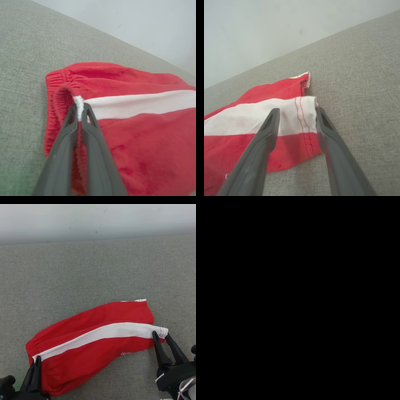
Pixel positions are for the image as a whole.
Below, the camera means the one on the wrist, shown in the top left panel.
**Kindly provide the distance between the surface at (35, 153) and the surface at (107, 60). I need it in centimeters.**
19 cm

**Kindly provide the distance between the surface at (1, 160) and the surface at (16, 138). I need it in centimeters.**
2 cm

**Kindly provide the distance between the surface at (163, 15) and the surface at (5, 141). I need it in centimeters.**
68 cm

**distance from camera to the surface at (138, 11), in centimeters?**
54 cm

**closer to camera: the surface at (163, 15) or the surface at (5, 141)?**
the surface at (5, 141)

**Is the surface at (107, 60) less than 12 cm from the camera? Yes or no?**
no

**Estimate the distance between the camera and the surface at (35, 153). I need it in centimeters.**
9 cm

